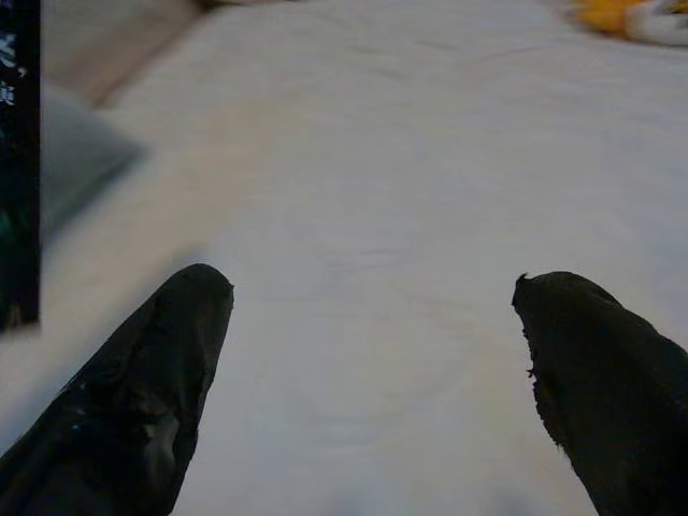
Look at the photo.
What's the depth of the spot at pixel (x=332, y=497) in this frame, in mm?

Looking through the camera, the spot at pixel (x=332, y=497) is about 221 mm away.

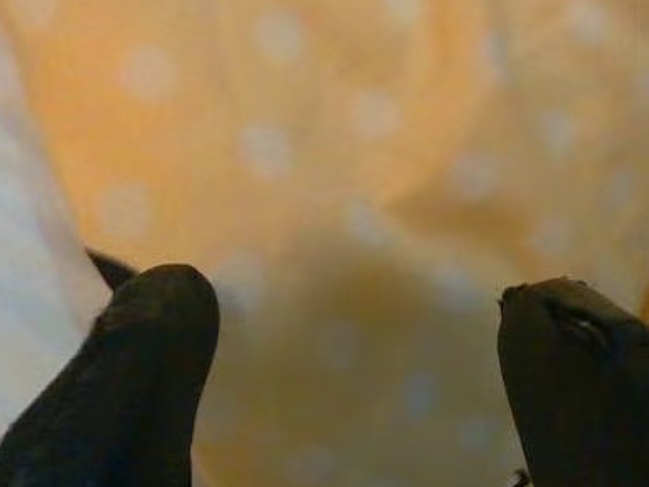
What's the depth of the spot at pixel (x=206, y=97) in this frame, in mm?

Looking through the camera, the spot at pixel (x=206, y=97) is about 129 mm away.

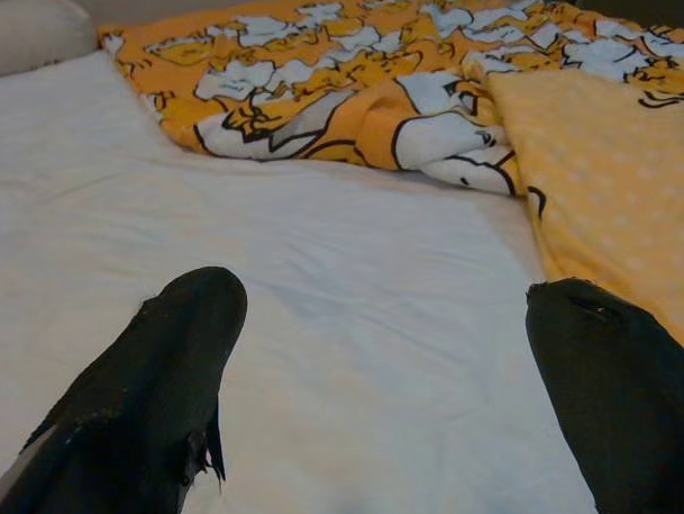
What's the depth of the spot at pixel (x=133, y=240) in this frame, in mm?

Looking through the camera, the spot at pixel (x=133, y=240) is about 442 mm away.

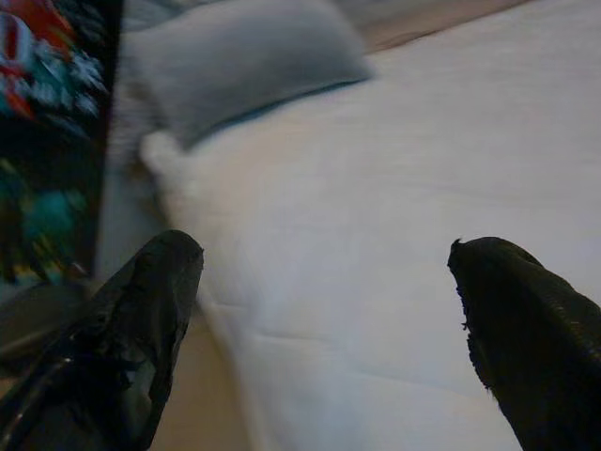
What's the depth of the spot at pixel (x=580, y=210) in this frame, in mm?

Looking through the camera, the spot at pixel (x=580, y=210) is about 335 mm away.

